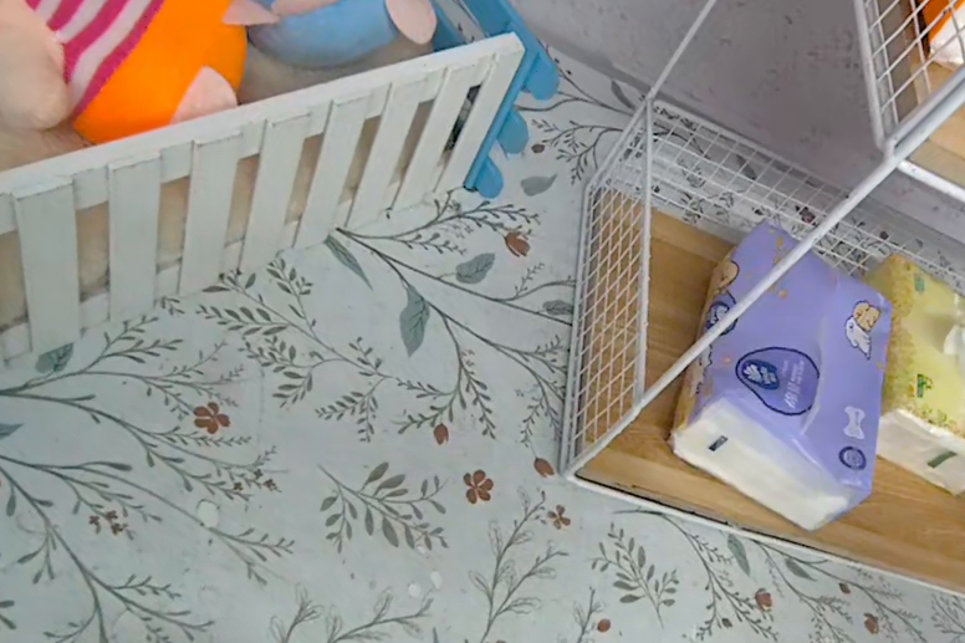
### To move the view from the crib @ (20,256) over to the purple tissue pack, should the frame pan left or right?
right

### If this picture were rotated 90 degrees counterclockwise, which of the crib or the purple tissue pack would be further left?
the crib

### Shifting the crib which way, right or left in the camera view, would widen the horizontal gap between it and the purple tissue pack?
left

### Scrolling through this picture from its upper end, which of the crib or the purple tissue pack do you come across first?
the crib

